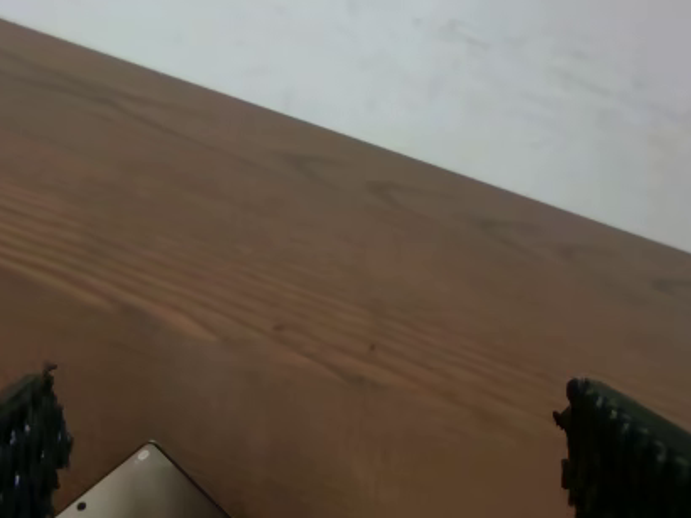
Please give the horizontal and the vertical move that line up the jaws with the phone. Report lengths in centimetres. You'd go 7.7 cm left and 13.7 cm down.
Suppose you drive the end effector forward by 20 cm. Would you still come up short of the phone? nope
